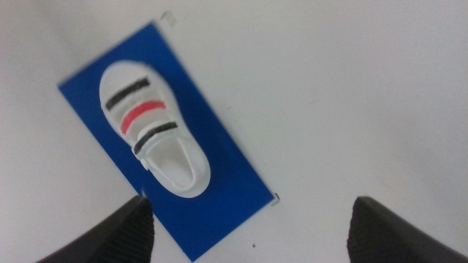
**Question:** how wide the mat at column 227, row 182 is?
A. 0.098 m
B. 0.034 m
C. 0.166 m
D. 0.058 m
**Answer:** A

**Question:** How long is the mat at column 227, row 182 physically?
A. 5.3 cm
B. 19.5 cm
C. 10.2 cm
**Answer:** B

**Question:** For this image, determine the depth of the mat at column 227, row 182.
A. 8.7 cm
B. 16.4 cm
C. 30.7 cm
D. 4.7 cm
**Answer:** C

